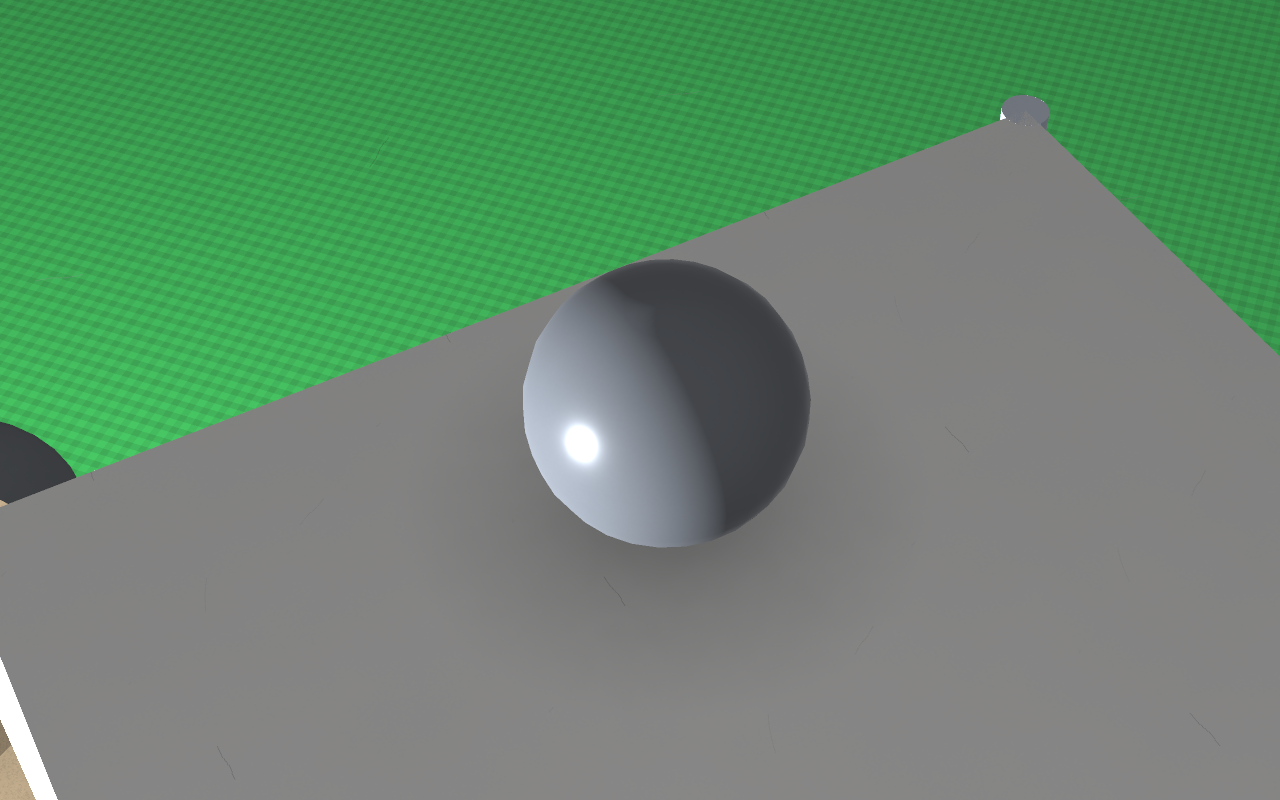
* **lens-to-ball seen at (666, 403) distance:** 44.2 centimetres.
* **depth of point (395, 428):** 51.6 centimetres.
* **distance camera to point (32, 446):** 120.9 centimetres.
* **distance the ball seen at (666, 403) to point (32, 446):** 85.0 centimetres.
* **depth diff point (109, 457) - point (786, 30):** -26.5 centimetres.
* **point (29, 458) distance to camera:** 120.6 centimetres.
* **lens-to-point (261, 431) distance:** 51.5 centimetres.
